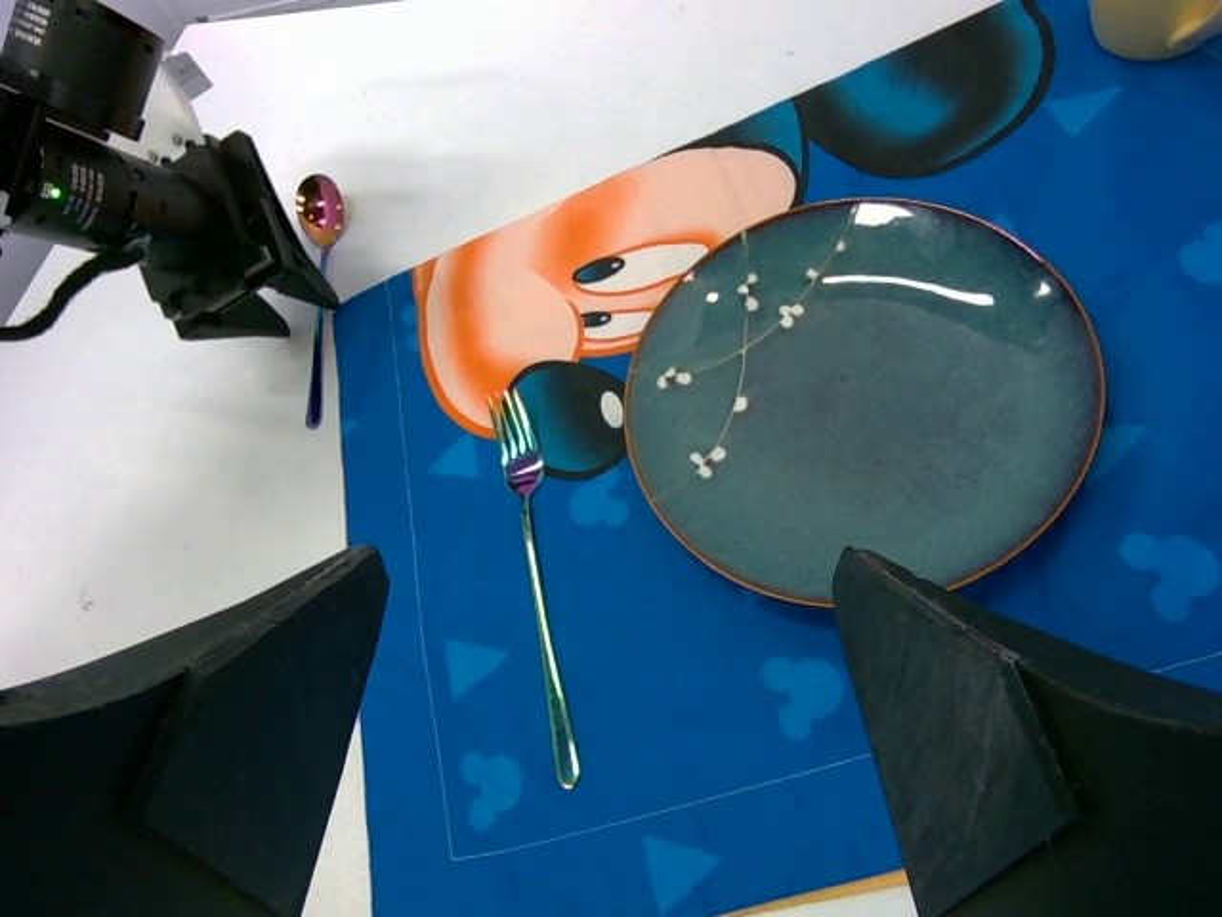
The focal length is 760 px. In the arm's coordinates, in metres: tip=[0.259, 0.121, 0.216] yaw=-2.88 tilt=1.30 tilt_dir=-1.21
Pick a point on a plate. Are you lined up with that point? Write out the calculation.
Plate: pixel (879, 402)
Where the gripper would land if lowered straight down: (768, 694)
Gap right in the image: about 0.064 m
Gap up in the image: about 0.132 m
Image right, in the arm's axes = (cos(yaw), sin(yaw)) = (cos(-2.88), sin(-2.88)) = (-0.966, -0.259)
Image up, in the arm's axes = (-sin(yaw), cos(yaw)) = (0.259, -0.966)
Move = gap right * image right + gap up * image up = 0.064 * (-0.966, -0.259) + 0.132 * (0.259, -0.966) = (-0.028, -0.144) m
New position = tip + move = (0.259, 0.121) + (-0.028, -0.144) = (0.231, -0.023) m
Length of the move = sqrt((-0.028)^2 + (-0.144)^2) = 0.147 m
Lined up (within 0.02 m)? 0.147 >= 0.02, so no
